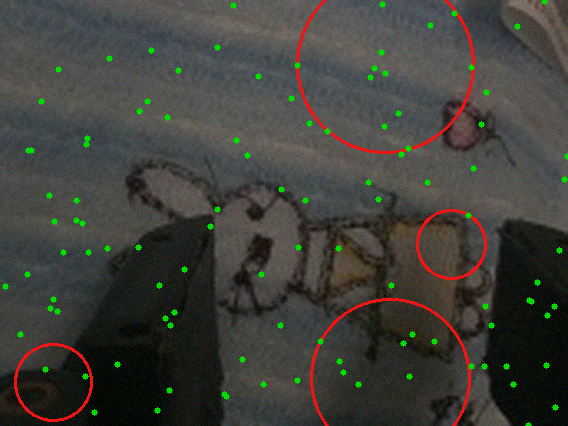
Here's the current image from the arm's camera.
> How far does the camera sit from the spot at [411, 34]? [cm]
Roughly 13.4 cm.
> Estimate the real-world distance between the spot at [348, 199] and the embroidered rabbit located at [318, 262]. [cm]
1.2 cm or so.
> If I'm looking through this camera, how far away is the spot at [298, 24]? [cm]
I'd estimate 12.4 cm.
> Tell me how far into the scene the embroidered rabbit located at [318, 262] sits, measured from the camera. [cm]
About 11.6 cm from the camera.
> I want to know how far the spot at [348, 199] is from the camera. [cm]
Roughly 12.0 cm.
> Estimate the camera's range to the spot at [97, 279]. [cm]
Estimated at 10.0 cm.
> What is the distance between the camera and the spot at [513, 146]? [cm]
That's 13.7 cm.
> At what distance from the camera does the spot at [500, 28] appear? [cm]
It's about 14.4 cm away.
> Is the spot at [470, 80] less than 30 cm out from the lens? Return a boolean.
True
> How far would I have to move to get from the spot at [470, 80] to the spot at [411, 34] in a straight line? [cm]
Roughly 1.5 cm.
